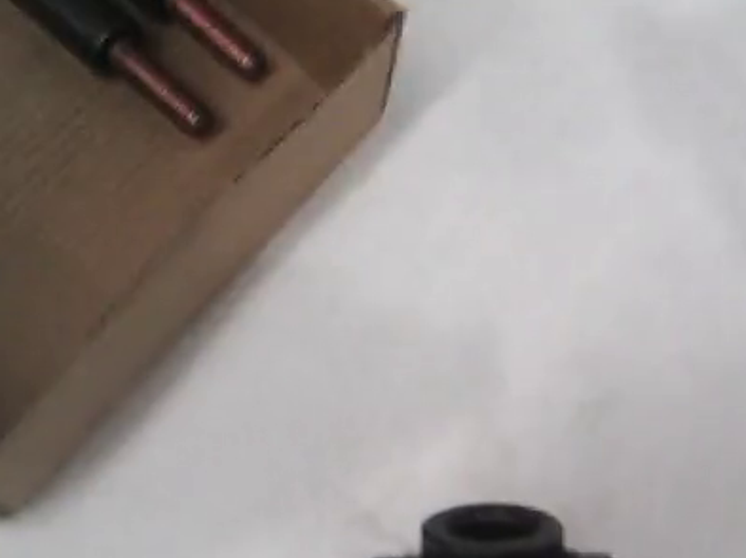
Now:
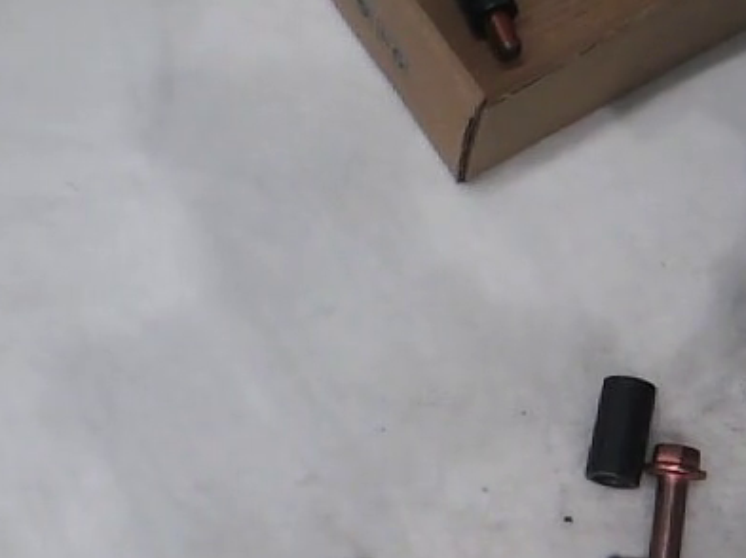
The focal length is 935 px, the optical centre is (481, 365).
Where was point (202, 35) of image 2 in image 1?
out of view
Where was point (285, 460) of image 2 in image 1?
out of view
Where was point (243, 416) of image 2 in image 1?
out of view
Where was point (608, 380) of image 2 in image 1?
out of view
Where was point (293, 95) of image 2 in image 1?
out of view
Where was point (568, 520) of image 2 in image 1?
out of view
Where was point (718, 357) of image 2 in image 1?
out of view
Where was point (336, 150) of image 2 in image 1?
out of view
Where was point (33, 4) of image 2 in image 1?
out of view
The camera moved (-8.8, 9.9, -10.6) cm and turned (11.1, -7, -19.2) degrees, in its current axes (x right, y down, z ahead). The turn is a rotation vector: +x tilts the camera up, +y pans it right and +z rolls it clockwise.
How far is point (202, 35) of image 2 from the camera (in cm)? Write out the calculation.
In image 1: out of view, so can't triangulate
Depth: about 32.3 cm
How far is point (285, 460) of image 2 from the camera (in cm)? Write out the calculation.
In image 1: out of view, so can't triangulate
Depth: about 29.2 cm
